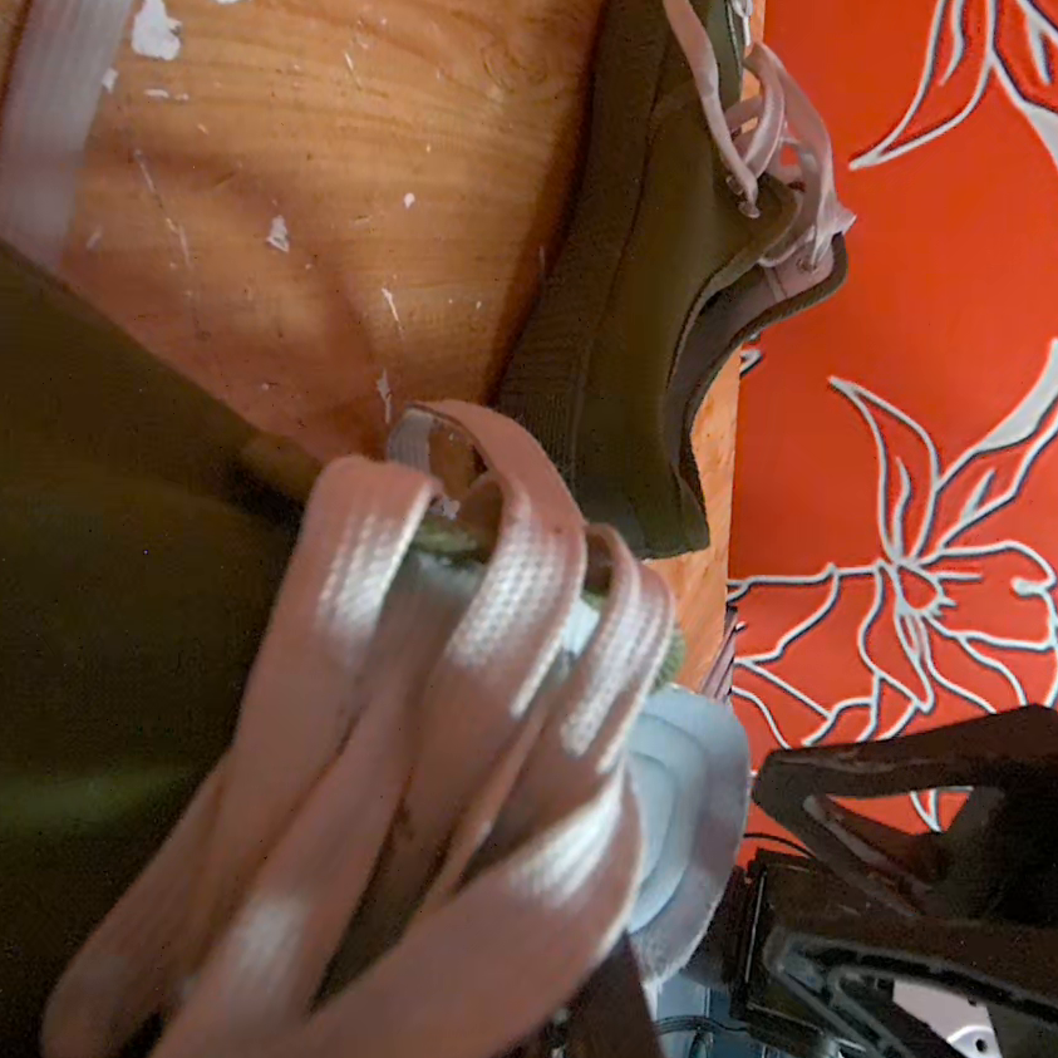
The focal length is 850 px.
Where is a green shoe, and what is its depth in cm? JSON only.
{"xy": [699, 247], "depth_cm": 27.8}
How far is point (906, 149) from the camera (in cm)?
66.6
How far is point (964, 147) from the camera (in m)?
0.650
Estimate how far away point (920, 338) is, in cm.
68.5
